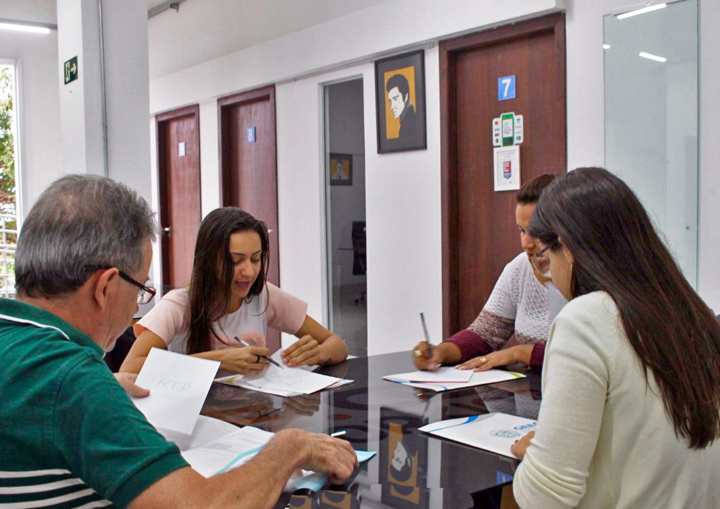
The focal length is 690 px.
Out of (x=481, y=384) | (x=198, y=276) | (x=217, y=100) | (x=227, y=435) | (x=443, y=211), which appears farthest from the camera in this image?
(x=217, y=100)

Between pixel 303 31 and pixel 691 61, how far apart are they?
2.79 metres

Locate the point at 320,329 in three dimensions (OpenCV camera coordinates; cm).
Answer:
(-15, 28, 258)

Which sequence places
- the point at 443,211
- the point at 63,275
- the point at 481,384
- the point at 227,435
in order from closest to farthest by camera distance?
the point at 63,275 < the point at 227,435 < the point at 481,384 < the point at 443,211

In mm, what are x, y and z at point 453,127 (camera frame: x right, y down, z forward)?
(550, -748, 4043)

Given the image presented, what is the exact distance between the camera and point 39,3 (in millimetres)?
6934

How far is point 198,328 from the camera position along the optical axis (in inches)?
89.9

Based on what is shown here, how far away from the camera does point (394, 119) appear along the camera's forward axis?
4.31 meters

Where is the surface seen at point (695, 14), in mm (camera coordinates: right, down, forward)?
(1419, -1013, 2900)

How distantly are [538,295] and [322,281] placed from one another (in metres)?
2.74

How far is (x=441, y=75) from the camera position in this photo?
401 cm

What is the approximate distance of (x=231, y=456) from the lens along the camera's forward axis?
51.9 inches

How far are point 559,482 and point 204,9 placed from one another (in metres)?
5.90

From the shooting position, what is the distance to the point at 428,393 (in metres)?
1.85

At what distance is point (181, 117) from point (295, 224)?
6.78 feet

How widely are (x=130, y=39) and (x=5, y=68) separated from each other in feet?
11.9

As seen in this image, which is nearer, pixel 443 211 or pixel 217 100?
pixel 443 211

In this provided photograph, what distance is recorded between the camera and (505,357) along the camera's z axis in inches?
84.7

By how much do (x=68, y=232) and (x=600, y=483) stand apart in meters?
0.92

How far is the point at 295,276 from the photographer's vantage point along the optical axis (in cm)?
526

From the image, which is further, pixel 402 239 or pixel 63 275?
pixel 402 239

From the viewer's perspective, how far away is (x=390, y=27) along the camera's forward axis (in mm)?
4215
